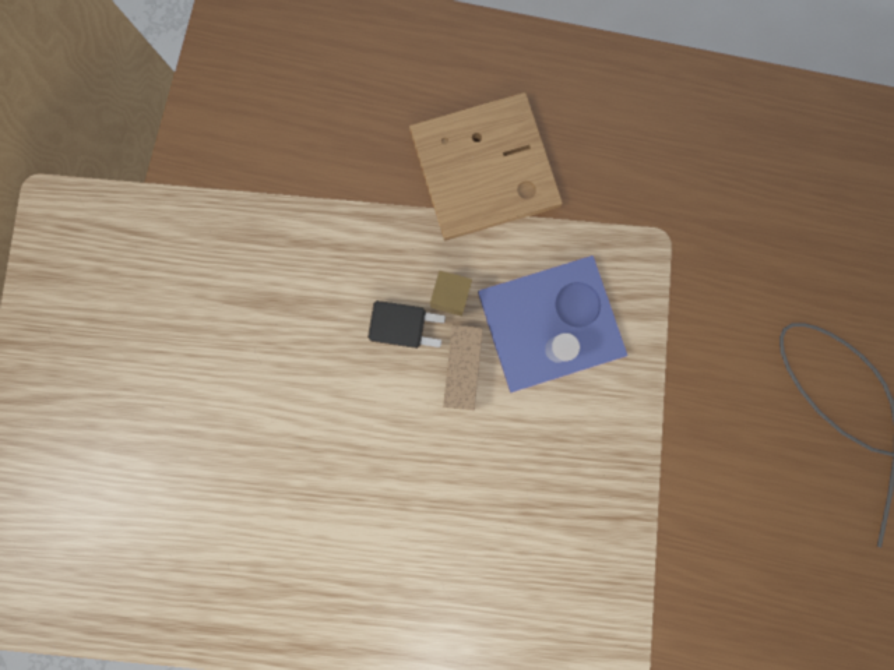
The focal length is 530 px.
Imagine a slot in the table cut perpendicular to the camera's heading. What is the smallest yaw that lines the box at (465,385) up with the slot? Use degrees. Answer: about 84 degrees
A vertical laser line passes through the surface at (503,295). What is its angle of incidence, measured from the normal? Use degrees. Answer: about 0 degrees
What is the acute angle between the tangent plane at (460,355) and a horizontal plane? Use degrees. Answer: about 0 degrees
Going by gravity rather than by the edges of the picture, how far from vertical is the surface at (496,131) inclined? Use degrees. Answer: about 90 degrees
